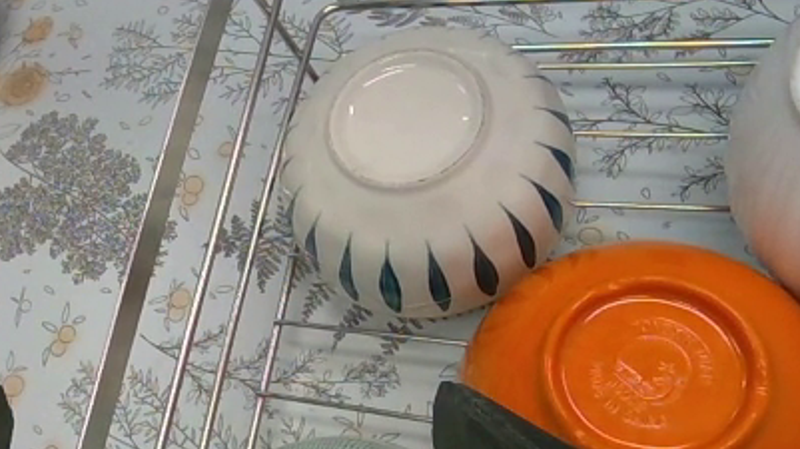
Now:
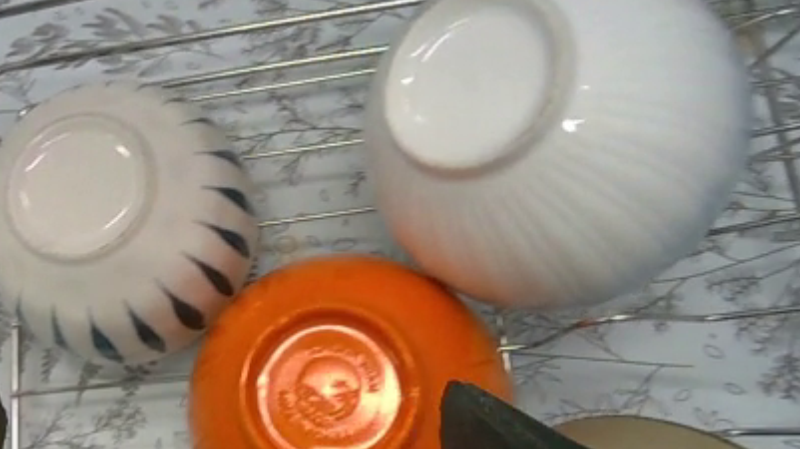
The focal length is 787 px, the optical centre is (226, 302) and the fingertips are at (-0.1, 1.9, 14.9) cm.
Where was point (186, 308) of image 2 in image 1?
[486, 265]
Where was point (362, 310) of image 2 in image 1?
[707, 293]
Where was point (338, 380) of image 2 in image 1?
[662, 363]
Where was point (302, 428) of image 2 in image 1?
[609, 406]
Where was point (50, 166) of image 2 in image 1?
[382, 95]
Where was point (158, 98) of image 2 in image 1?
[503, 48]
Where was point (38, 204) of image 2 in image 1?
[361, 128]
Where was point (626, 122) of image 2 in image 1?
out of view
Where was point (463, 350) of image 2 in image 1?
out of view
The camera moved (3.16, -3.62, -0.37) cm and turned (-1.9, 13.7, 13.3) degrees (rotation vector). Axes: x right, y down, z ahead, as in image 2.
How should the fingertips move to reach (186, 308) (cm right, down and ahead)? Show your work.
Same point in image 1: (486, 265)
Lens distortion: small
Corrected for the turn = (486, 265) rotated by (1.9, -13.7, -13.3) degrees = (274, 206)
Shift in y = 206 - 308 = -102 px
Pixels from centre = 206 - 302 = -96 px
Depth = (focal length * move down - pixels from centre * move ahead) / shift = (787 * (-3.62) - (-96) * (-0.37)) / (-102) = (-2848.94 - 35.52) / (-102) = -2884.46 / (-102) = 28.3 cm
Right of the camera = (x - centre x) * depth / focal length = (186 - 226) * 28.3 / 787 = -1.4 cm
Down from the camera = (y - centre y) * depth / focal length = (308 - 302) * 28.3 / 787 = 0.2 cm
From the fingertips = (right, down, depth) - fingertips = (-1.4, 0.2, 28.3) - (-0.1, 1.9, 14.9) = (-1.3, -1.7, 13.4) cm
Would the fingertips close on that exact spot? no
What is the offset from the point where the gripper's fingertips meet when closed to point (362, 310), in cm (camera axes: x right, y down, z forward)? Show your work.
Same point in image 1: (707, 293)
Lens distortion: small
Corrected for the turn = (707, 293) rotated by (1.9, -13.7, -13.3) degrees = (464, 190)
Shift in y = 190 - 310 = -120 px
Pixels from centre = 190 - 302 = -112 px
Depth = (focal length * move down - pixels from centre * move ahead) / shift = (787 * (-3.62) - (-112) * (-0.37)) / (-120) = (-2848.94 - 41.44) / (-120) = -2890.38 / (-120) = 24.1 cm
Right of the camera = (x - centre x) * depth / focal length = (362 - 226) * 24.1 / 787 = 4.2 cm
Down from the camera = (y - centre y) * depth / focal length = (310 - 302) * 24.1 / 787 = 0.2 cm
From the fingertips = (right, down, depth) - fingertips = (4.2, 0.2, 24.1) - (-0.1, 1.9, 14.9) = (4.3, -1.7, 9.2) cm
Would the fingertips close on that exact spot? no
